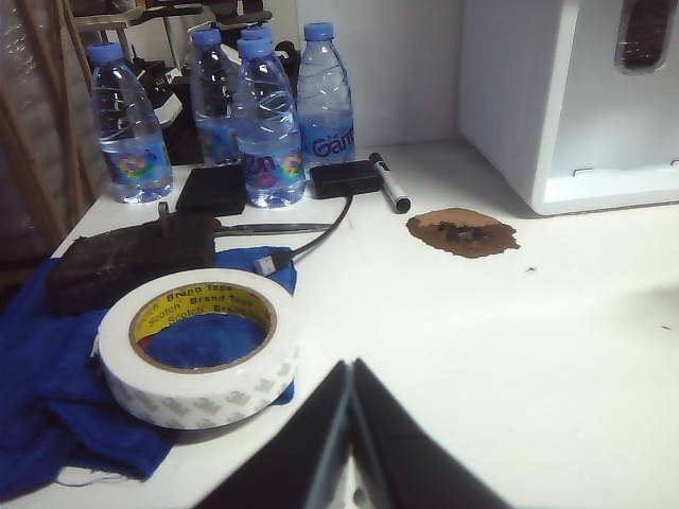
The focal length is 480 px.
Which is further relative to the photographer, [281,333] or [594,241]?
[594,241]

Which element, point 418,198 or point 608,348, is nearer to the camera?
point 608,348

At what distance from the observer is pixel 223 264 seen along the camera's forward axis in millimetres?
389

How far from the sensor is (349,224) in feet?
1.56

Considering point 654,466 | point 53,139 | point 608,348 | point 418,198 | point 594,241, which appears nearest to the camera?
point 654,466

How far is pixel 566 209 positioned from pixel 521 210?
0.129 ft

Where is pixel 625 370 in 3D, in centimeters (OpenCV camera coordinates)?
(16.9, 7.0, 29.6)

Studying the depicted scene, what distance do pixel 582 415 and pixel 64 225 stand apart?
5.706 feet

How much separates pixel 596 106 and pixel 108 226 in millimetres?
498

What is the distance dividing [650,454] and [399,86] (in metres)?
0.48

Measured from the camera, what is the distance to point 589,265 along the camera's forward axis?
1.264 feet

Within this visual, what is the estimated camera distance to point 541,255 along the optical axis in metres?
0.40

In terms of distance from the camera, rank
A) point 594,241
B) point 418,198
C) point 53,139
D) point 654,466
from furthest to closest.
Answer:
point 53,139 → point 418,198 → point 594,241 → point 654,466

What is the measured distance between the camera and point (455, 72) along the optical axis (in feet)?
1.97

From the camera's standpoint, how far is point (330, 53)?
0.52m

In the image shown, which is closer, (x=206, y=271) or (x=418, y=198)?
(x=206, y=271)

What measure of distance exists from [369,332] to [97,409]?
0.576ft

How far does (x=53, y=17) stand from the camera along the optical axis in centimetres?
161.8

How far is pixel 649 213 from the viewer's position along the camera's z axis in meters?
0.43

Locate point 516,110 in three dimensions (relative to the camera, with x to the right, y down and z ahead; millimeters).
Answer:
(156, -136, 452)

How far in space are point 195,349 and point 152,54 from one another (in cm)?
329.3

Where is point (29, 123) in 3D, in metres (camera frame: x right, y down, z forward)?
(-0.978, -0.406, 1.480)

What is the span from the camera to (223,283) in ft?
1.07
